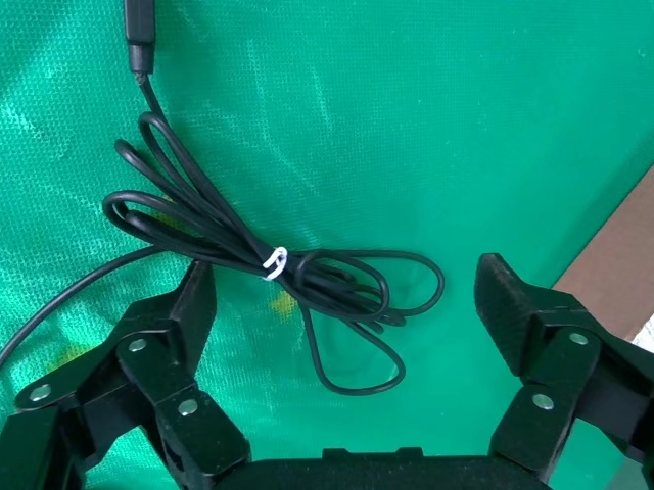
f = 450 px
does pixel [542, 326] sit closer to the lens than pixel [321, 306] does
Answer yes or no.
Yes
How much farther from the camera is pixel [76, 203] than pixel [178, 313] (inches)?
Approximately 0.9 inches.
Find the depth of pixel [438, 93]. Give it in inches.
About 7.1 inches from the camera.
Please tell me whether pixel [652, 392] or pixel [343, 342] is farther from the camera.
Pixel [343, 342] is further away.
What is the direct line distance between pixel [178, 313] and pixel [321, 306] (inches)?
Looks like 2.8 inches.
